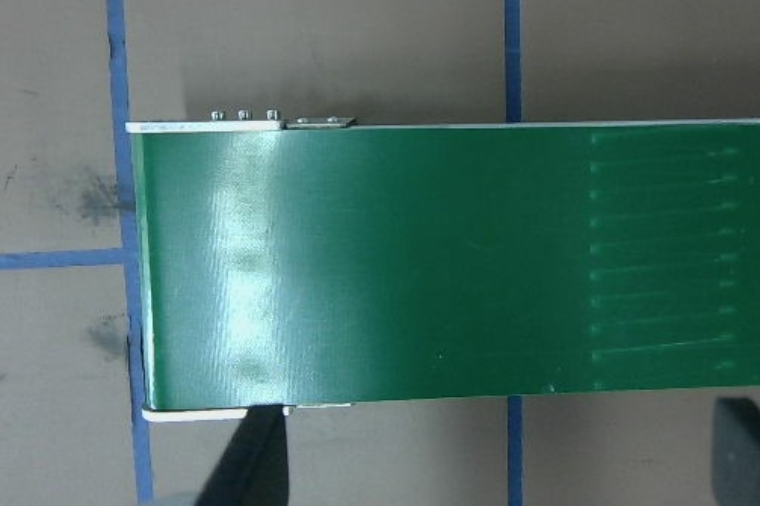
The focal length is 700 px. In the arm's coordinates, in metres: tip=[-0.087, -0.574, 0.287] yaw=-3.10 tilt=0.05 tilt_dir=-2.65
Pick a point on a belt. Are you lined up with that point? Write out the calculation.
Belt: at (481, 256)
Spot straight below the gripper: (442, 240)
Offset right in the image ≈ 0.021 m
Offset up in the image ≈ -0.009 m
Image right, in the arm's axes = (cos(yaw), sin(yaw)) = (cos(-3.10), sin(-3.10)) = (-0.999, -0.042)
Image up, in the arm's axes = (-sin(yaw), cos(yaw)) = (0.042, -0.999)
Move = offset right × image right + offset up × image up = 0.021 × (-0.999, -0.042) + (-0.009) × (0.042, -0.999) = (-0.021, 0.008) m
New position = tip + move = (-0.087, -0.574) + (-0.021, 0.008) = (-0.108, -0.566) m
Distance to move = √((-0.021)² + 0.008²) = 0.022 m
Lined up (within 0.02 m)? 0.022 ≥ 0.02, so no
